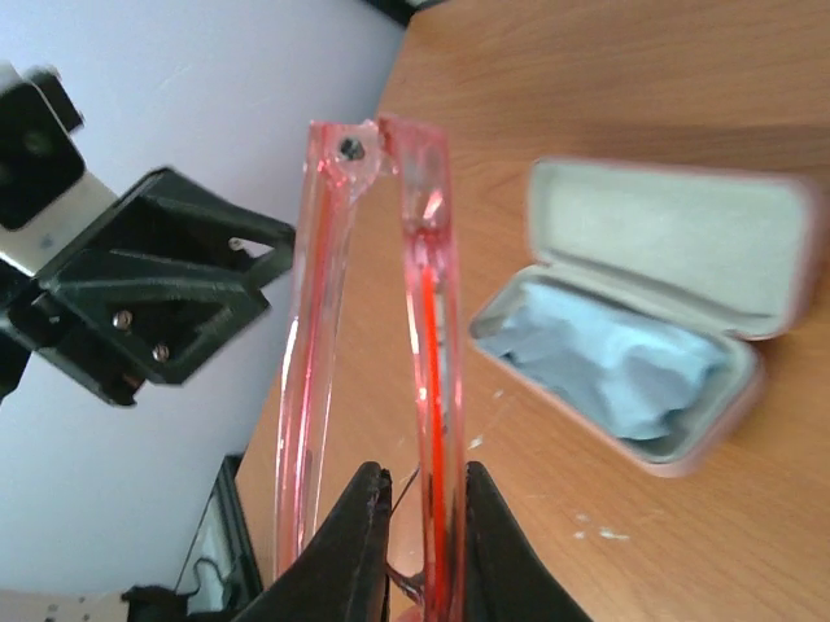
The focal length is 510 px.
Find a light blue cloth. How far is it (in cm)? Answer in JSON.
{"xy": [627, 368], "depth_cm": 24.8}
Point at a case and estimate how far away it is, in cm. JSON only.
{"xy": [707, 252], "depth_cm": 23.9}
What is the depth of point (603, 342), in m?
0.270
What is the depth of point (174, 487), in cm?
79.8
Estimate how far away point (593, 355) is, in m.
0.275
